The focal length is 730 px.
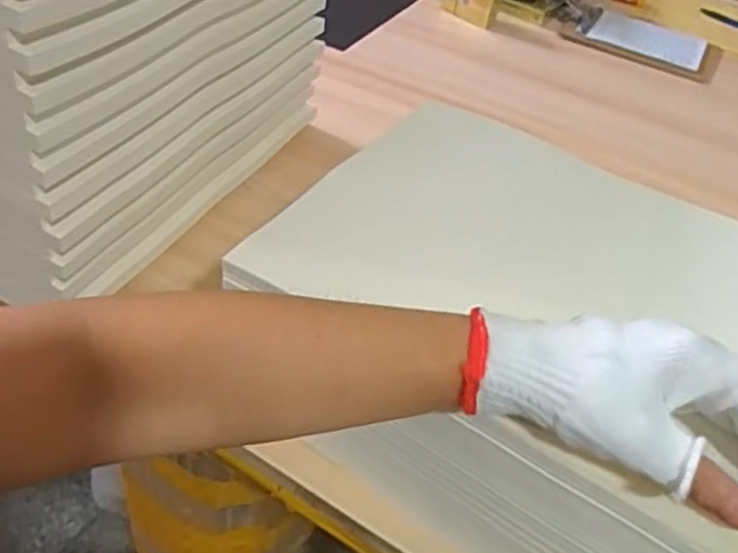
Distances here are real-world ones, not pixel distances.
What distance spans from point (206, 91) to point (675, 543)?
443 mm

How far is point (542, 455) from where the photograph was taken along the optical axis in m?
0.385

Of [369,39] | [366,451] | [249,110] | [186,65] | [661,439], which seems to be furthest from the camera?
[369,39]

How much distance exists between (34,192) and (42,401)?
19.1cm

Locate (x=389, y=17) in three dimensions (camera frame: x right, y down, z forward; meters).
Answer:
(0.030, -0.377, 1.023)

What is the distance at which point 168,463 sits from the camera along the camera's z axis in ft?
2.179

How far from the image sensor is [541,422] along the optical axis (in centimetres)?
36.3

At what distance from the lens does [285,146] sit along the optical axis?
2.497 feet

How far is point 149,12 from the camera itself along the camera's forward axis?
475 mm

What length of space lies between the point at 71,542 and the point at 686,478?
3.875 feet

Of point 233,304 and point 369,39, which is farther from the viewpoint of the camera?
point 369,39

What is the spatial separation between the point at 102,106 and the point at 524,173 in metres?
0.297

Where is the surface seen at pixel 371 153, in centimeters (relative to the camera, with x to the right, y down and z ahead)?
(0.1, -9.3, 53.5)

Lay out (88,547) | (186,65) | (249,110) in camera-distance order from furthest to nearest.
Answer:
(88,547) > (249,110) > (186,65)

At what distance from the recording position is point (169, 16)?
498 millimetres

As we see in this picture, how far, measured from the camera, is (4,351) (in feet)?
1.034

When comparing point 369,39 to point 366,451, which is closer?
point 366,451

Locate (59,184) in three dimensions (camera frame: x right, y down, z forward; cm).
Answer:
(-20.5, -6.2, 47.2)

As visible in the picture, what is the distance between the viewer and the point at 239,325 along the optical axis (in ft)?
1.179

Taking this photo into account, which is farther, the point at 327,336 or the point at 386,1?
the point at 386,1

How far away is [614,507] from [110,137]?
0.382m

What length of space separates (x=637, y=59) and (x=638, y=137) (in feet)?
0.645

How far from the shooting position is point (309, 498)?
0.503 meters
